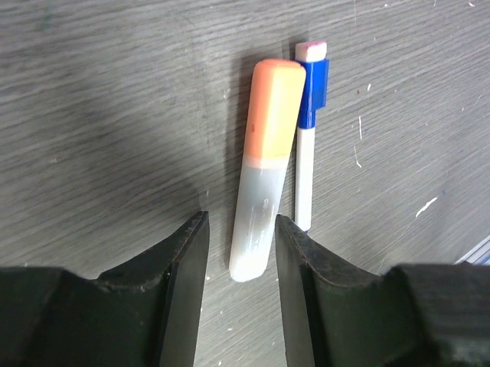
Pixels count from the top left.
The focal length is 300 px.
<question>How far to go forward till I'm level with the orange-ended pen near column 278, row 79?</question>
<answer>The orange-ended pen near column 278, row 79 lies ahead of the gripper tips, along the gripper axis, by 2.7 cm.</answer>
<question>Ignoring left-right and up-down, how far ahead of the fingers along the gripper's pointing direction is the blue-ended pen near column 310, row 53?</question>
<answer>The forward offset of the blue-ended pen near column 310, row 53 from the gripper's fingertips along the approach axis is 4.4 cm.</answer>
<question>gripper to the orange-ended pen near column 278, row 79: go left or go right?</question>
<answer>To center on the orange-ended pen near column 278, row 79, the arm must translate right.</answer>
